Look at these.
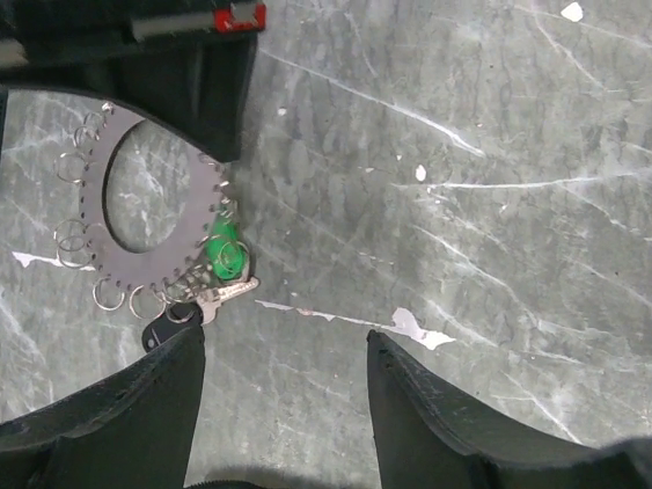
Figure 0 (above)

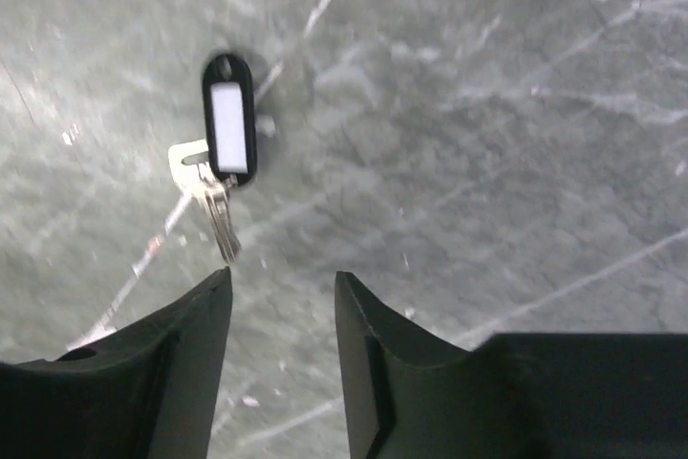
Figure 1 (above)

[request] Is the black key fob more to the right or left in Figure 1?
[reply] left
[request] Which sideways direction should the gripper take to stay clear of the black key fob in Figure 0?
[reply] right
